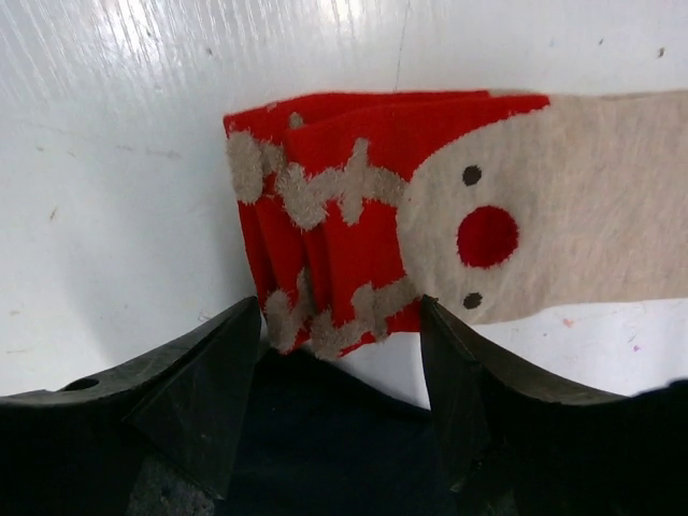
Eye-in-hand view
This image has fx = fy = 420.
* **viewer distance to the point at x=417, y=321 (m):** 0.153
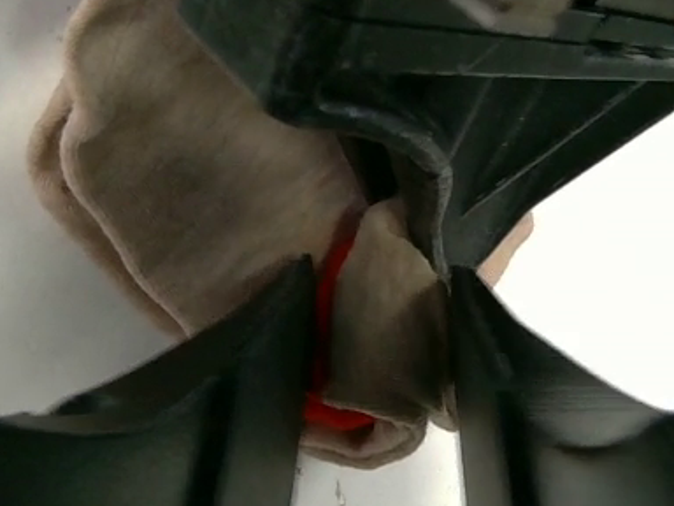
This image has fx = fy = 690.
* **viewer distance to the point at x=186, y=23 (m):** 0.071
